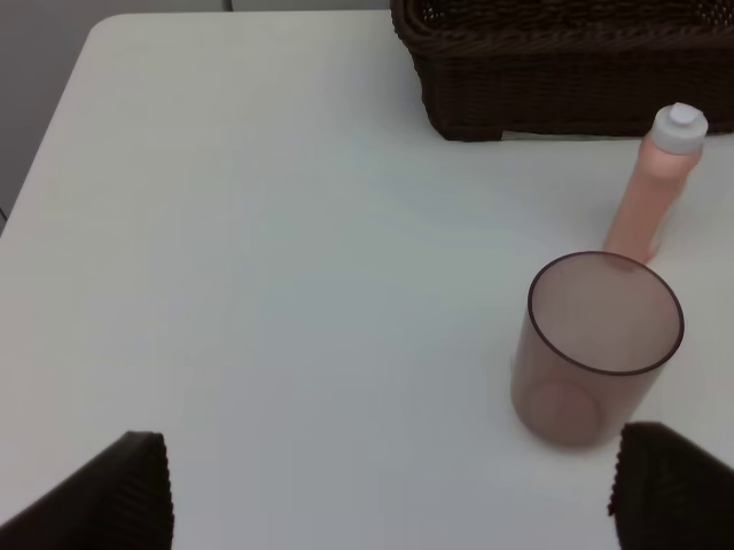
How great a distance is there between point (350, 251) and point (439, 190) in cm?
8.8

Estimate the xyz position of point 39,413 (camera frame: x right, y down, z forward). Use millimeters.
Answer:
(-188, 83, 408)

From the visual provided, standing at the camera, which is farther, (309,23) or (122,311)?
(309,23)

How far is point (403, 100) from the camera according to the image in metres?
0.59

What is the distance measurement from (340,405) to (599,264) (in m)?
0.16

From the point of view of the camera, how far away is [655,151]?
0.39m

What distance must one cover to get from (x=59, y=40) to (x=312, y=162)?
1.259 feet

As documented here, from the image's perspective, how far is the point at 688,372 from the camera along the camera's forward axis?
0.41 metres

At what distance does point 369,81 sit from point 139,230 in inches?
9.38

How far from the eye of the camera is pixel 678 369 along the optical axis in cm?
41.2

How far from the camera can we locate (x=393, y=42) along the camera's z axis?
25.26 inches

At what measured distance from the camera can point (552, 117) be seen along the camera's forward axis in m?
0.52

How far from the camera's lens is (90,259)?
1.586 ft

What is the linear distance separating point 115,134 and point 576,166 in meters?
0.37

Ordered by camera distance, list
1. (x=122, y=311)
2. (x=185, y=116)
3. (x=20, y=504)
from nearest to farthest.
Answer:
1. (x=20, y=504)
2. (x=122, y=311)
3. (x=185, y=116)

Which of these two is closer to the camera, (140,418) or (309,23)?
(140,418)

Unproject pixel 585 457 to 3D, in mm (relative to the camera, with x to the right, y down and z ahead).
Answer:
(119, 101, 379)

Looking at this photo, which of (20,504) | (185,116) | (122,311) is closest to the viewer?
(20,504)

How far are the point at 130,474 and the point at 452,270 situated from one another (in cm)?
37.8

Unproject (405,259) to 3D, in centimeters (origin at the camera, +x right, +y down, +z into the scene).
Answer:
(2.8, -0.7, 47.4)

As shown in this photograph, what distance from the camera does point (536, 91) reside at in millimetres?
501

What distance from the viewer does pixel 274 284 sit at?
0.46 m
